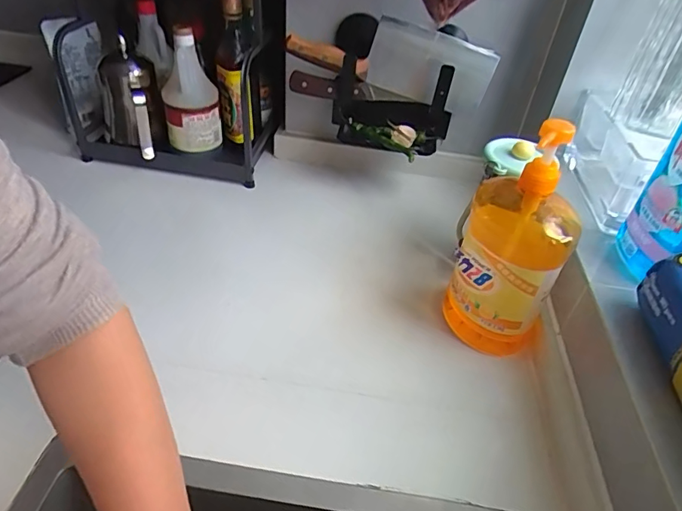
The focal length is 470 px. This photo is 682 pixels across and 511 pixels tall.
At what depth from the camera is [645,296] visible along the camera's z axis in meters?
0.431

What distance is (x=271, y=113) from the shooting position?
838mm

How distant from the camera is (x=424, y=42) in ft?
2.147

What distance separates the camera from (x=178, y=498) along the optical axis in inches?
13.17

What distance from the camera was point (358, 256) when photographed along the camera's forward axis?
745mm

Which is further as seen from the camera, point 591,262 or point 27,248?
point 591,262

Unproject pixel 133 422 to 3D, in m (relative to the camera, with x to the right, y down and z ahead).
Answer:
(-0.142, 0.114, 0.323)

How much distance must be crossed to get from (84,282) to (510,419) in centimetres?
43.4

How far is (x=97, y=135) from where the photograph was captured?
80.1 cm

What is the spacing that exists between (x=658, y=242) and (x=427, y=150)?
13.73 inches

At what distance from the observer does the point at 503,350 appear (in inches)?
22.24

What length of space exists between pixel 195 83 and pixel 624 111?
59.6 centimetres

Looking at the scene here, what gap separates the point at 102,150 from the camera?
79.4cm

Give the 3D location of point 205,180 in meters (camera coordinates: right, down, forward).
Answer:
(-0.229, -0.126, 0.796)

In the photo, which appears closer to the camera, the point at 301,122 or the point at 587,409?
the point at 587,409

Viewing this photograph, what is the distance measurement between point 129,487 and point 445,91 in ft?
2.076

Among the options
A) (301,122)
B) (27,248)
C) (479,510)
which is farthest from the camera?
(301,122)

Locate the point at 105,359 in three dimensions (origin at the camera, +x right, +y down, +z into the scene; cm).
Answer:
(-16.4, 7.2, 32.8)

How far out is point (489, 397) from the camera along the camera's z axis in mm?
526

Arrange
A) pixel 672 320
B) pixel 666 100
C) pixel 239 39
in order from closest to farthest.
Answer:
1. pixel 672 320
2. pixel 666 100
3. pixel 239 39

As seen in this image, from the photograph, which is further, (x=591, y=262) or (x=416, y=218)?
(x=416, y=218)

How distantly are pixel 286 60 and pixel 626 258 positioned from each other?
0.562 metres

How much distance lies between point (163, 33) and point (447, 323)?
0.638 m
